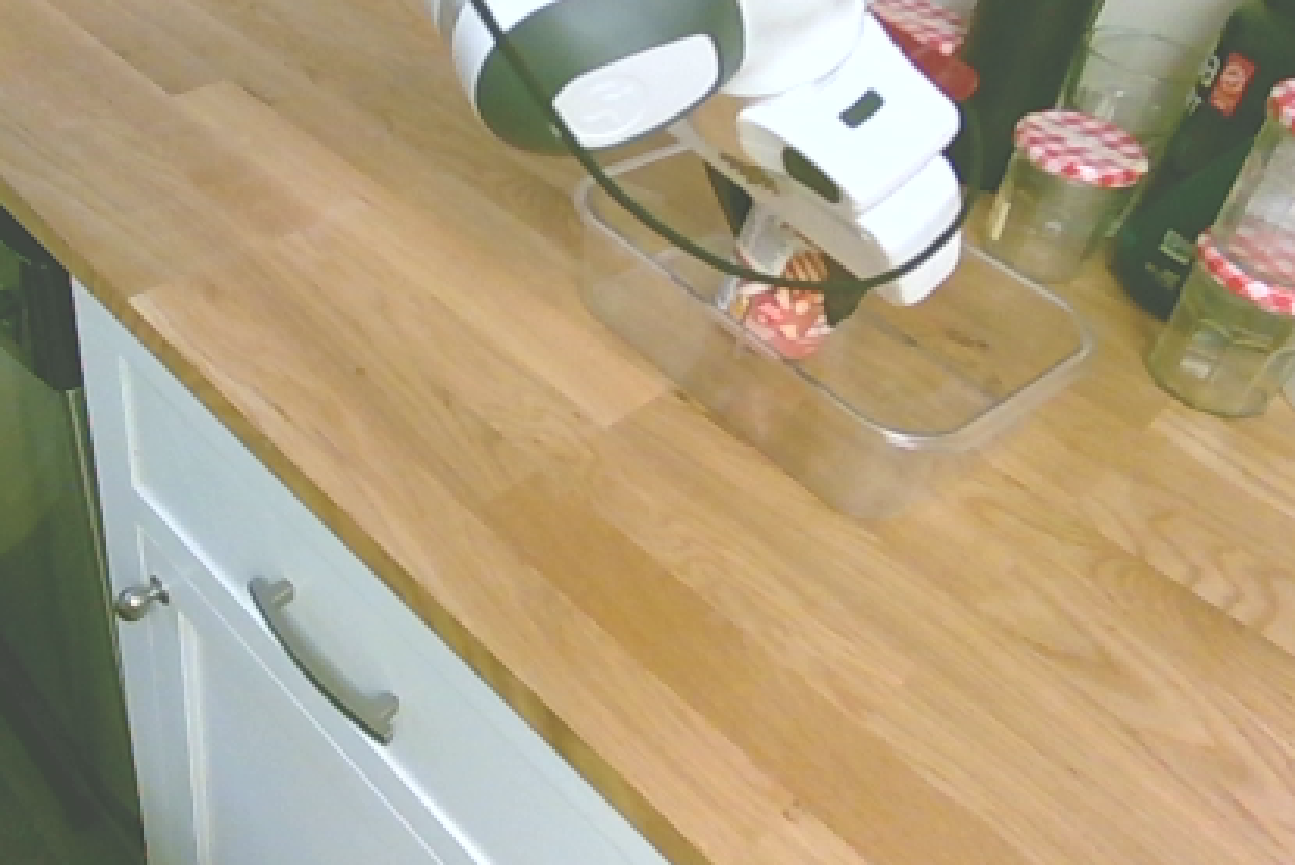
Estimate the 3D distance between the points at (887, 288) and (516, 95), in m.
0.22
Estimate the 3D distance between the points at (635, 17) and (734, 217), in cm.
28.2
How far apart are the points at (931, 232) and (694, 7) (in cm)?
17.3
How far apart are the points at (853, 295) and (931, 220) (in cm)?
12.7
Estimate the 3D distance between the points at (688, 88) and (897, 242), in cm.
13.3
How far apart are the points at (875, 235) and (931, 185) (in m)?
0.03
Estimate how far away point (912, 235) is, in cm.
54.3
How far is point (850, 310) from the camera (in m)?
0.69
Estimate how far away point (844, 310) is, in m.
0.68
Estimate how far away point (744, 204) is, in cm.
69.5
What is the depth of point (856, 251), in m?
0.58
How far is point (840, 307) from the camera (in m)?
0.67
